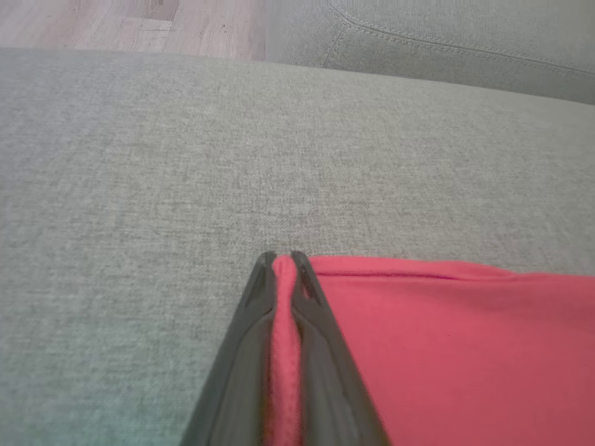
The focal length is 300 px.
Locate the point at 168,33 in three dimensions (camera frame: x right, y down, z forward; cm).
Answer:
(-35.1, -51.7, 81.6)

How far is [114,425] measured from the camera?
0.068 metres

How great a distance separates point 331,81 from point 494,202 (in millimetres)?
108

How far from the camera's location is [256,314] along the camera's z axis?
0.076m

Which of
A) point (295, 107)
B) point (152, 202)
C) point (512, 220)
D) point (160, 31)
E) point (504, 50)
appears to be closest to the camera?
point (152, 202)

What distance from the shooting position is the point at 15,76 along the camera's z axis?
0.137 meters

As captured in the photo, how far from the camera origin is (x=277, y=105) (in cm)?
15.2

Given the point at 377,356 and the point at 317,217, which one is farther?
the point at 317,217

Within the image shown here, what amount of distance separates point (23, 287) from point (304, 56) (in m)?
0.352

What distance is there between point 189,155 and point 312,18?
304mm

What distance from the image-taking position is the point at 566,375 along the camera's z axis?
3.60 inches

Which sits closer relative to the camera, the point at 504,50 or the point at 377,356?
the point at 377,356

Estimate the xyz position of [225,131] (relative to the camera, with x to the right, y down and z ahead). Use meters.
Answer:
(-0.032, -0.041, 0.134)

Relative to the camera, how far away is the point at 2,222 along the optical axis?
0.092 m

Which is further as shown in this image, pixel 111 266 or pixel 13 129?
pixel 13 129

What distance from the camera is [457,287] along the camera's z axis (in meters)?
0.103

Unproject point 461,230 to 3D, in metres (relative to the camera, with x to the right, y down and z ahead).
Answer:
(0.064, 0.003, 0.121)

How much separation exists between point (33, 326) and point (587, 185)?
23.8cm

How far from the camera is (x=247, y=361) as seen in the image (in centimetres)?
6.3

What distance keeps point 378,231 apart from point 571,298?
0.072 m

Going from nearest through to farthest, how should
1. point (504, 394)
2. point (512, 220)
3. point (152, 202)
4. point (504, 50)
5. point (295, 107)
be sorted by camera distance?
point (504, 394) < point (152, 202) < point (512, 220) < point (295, 107) < point (504, 50)

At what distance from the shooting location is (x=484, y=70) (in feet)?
1.111

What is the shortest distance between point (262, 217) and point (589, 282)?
0.412 feet
